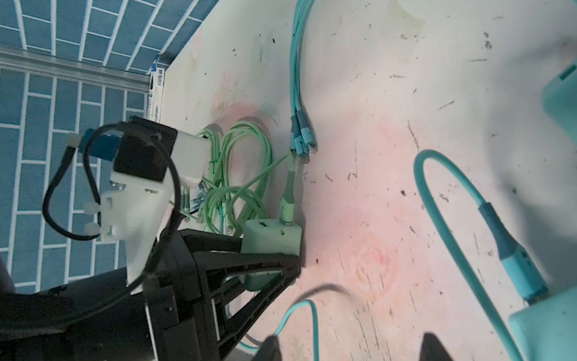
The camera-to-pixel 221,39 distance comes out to 43.9 cm.
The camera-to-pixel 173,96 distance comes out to 63.0 cm.
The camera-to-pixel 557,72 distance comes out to 11.5 cm.
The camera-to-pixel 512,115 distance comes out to 13.0 cm.
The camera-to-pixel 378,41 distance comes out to 20.0 cm.
